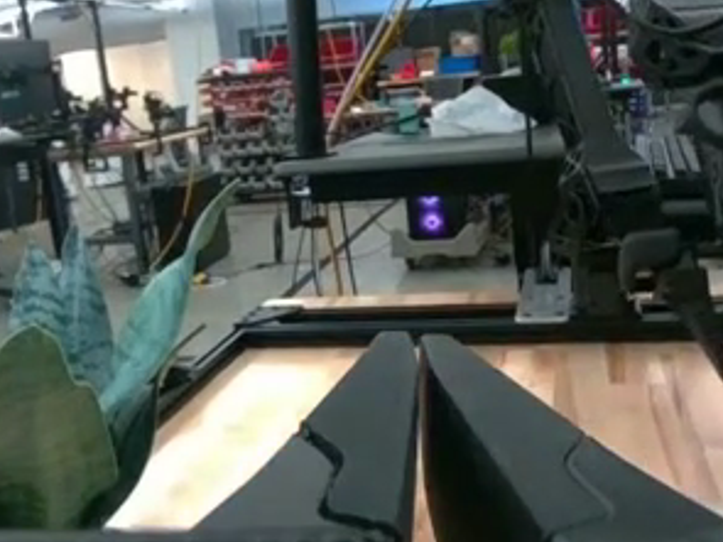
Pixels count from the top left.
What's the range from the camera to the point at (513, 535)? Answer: Depth: 2.6 in.
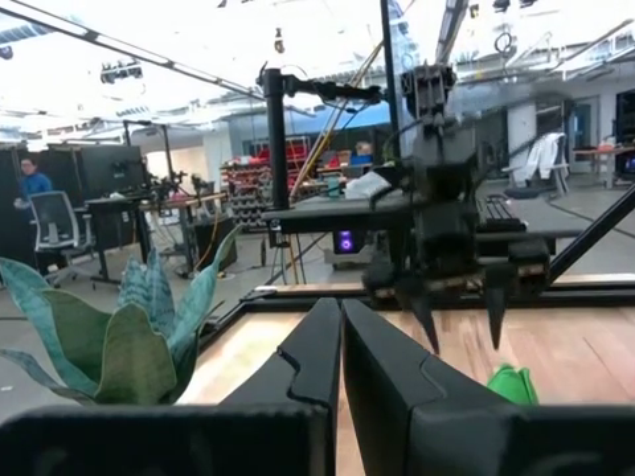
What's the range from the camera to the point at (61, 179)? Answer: Depth: 171.8 in.
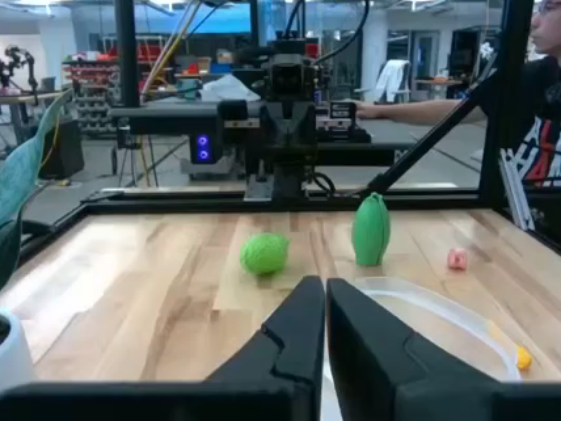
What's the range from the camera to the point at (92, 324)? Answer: Depth: 17.1 in.
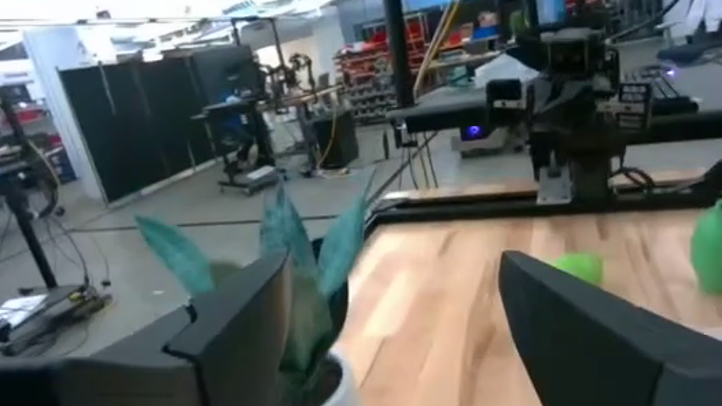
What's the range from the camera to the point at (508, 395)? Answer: Depth: 15.5 in.
